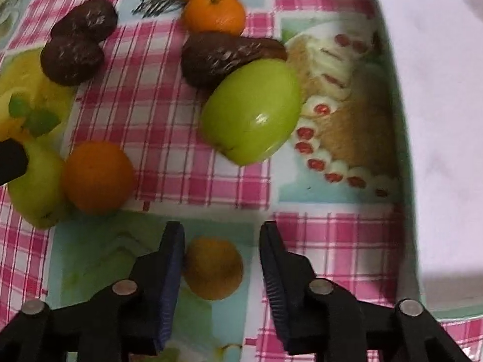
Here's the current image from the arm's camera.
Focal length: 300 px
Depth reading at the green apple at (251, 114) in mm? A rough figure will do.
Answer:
around 120 millimeters
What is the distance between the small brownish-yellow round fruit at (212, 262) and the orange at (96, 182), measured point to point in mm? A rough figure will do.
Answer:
around 64 millimeters
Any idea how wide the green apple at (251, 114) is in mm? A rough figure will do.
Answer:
around 37 millimeters
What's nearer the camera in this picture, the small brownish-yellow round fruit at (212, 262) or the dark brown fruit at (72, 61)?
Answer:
the small brownish-yellow round fruit
